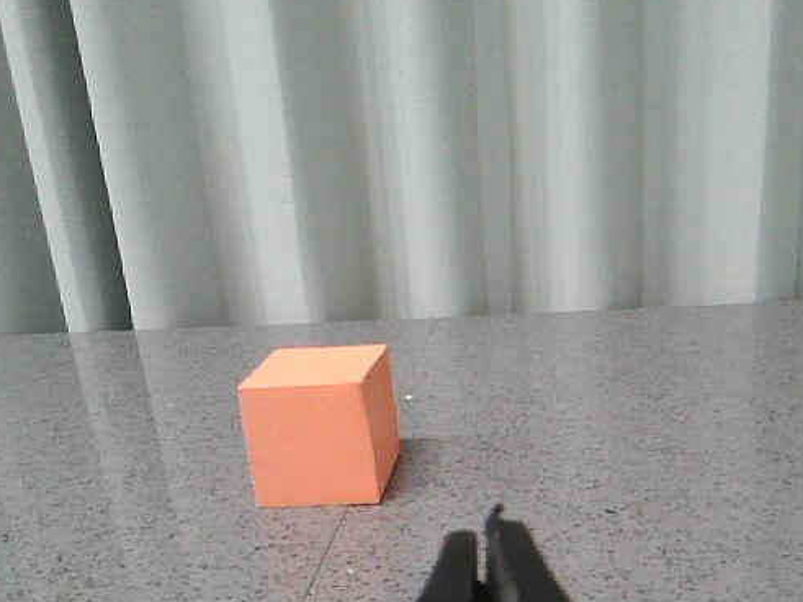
will need to grip the orange cube, how wide is it
Tell me briefly. Answer: Probably around 81 mm.
How much distance separates the camera from the orange cube? Tell me briefly. Answer: That's 377 mm.
